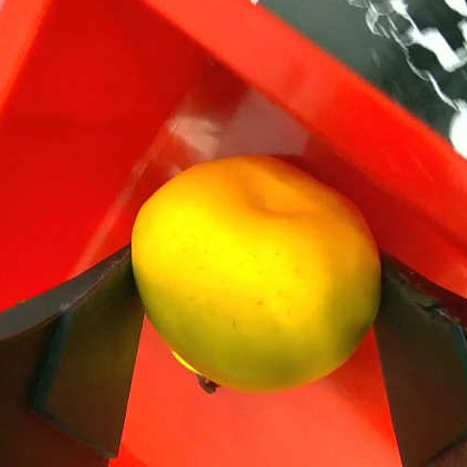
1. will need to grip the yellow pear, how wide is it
Approx. 2.6 inches.
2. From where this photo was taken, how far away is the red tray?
Approx. 5.4 inches.
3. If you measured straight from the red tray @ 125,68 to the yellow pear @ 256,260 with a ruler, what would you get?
Approx. 3.1 inches.
